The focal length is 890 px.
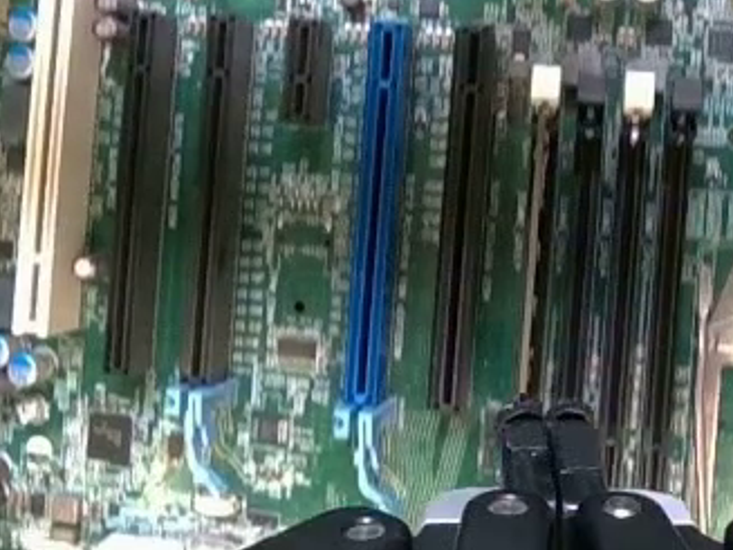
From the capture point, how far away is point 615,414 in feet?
0.67

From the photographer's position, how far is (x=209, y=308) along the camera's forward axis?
0.723 feet

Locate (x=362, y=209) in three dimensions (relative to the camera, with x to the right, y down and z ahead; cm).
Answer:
(-0.1, -1.5, 20.8)

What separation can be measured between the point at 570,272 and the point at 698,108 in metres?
0.05

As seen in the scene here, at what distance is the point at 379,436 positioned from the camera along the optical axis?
0.697 ft

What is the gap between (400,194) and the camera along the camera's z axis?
211mm

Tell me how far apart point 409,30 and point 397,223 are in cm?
4.6

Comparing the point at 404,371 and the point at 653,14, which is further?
the point at 404,371

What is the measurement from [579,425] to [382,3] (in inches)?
4.59

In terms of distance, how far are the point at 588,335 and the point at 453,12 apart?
8.4cm

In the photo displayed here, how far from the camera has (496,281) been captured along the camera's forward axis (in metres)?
0.21

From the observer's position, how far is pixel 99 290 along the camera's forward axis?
0.23m

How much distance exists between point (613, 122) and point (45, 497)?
17.2 cm

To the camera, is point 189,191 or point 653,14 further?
point 189,191

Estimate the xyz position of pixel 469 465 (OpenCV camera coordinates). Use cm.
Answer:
(2.5, 4.5, 21.6)

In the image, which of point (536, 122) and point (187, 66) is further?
point (187, 66)

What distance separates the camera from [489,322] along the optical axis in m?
0.21

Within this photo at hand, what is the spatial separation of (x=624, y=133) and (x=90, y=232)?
0.446ft

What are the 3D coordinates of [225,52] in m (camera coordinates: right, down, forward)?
(-0.034, -0.053, 0.213)

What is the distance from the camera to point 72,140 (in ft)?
0.73

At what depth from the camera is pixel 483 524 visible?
0.11 meters
